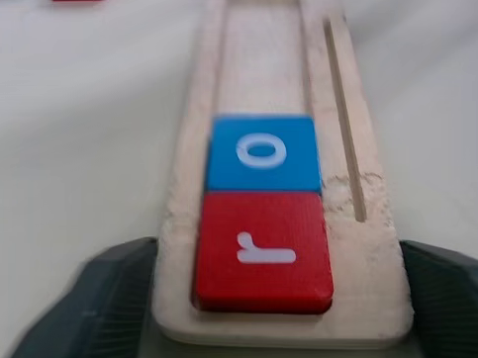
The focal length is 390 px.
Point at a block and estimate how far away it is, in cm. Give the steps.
Location: (263, 262)
Edges: (198, 250), (327, 254)
Size in pixels = √((327 - 198)² + (254 - 250)²) = 129 px
Physical size ≈ 2.9 cm
Depth = focal length × physical size / size in pixels = 390 × 2.9 / 129 = 8.8 cm
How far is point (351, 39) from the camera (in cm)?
16.4
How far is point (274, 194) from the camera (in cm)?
9.7
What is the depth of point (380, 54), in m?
0.156
